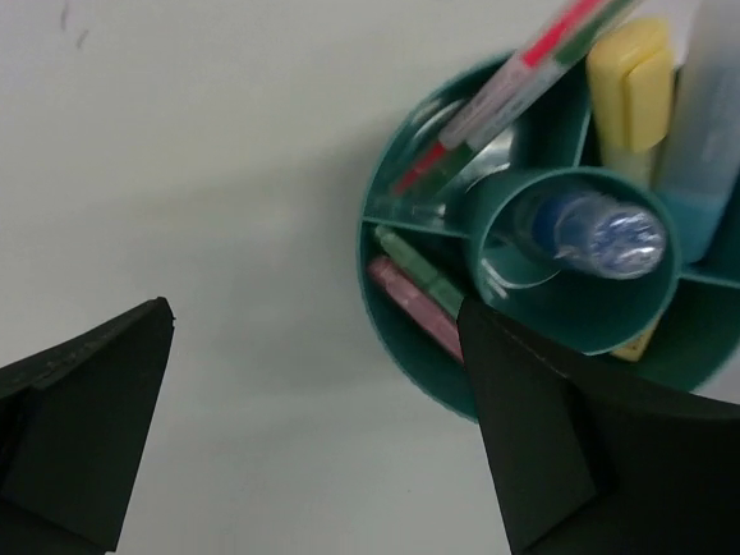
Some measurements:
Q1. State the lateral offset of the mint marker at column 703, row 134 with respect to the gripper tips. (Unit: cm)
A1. right by 13.0 centimeters

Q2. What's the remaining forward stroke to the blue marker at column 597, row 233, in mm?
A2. 7 millimeters

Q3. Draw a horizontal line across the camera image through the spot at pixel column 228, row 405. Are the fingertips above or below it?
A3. above

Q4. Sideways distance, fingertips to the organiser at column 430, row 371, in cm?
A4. right by 4.7 centimeters

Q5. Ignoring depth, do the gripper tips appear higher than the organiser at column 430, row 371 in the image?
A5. yes

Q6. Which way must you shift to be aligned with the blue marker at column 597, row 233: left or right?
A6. right

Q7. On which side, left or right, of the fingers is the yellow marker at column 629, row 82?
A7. right

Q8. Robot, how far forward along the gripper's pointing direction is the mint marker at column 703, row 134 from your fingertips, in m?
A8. 0.053 meters

